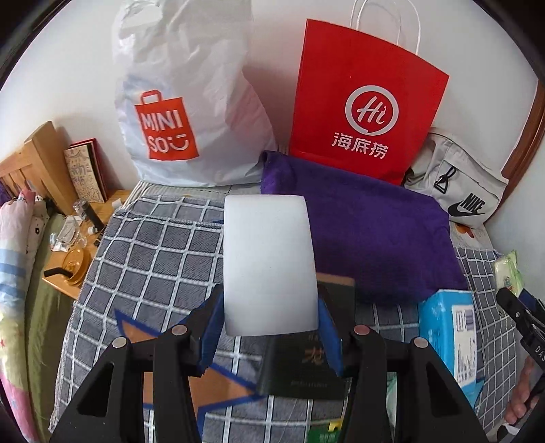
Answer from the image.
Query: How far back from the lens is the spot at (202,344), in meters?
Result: About 0.068 meters
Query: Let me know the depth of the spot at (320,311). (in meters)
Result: About 0.098 meters
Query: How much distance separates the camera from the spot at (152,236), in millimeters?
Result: About 265 millimeters
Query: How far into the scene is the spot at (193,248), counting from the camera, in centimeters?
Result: About 26.5 centimeters
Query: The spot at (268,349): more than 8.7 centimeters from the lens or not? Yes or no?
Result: Yes
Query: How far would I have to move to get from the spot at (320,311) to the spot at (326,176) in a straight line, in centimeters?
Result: About 28.2 centimeters
